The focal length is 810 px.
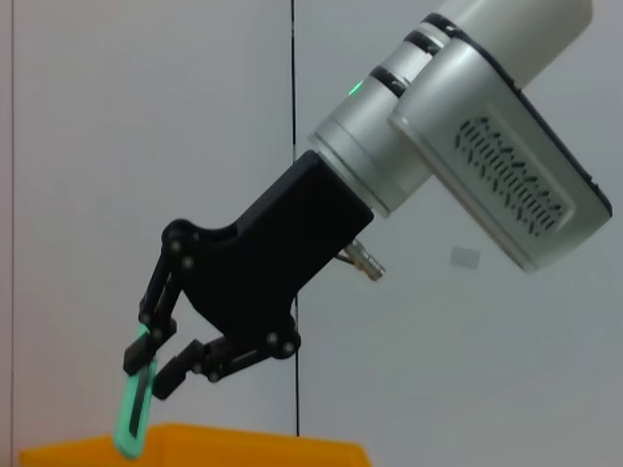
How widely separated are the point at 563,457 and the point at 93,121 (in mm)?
538

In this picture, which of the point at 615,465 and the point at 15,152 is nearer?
the point at 15,152

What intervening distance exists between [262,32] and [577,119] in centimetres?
34.6

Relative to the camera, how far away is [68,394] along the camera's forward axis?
626 mm

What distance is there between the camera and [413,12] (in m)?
0.883

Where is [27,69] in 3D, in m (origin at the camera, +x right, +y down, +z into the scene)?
(-0.215, -0.124, 0.616)

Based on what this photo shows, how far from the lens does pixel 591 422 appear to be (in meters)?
0.784

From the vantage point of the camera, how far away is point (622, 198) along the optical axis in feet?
2.573

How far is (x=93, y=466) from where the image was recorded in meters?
0.486

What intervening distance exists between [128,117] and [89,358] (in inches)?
8.36

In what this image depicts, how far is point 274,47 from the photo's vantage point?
924 millimetres

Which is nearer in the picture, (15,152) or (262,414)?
(15,152)

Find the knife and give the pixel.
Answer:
(133,411)

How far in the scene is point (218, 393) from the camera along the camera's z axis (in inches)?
31.37

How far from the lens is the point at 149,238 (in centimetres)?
72.2

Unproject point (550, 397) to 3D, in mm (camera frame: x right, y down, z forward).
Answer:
(233, 160, 801)

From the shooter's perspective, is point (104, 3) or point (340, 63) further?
point (340, 63)

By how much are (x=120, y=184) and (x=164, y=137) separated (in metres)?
0.077
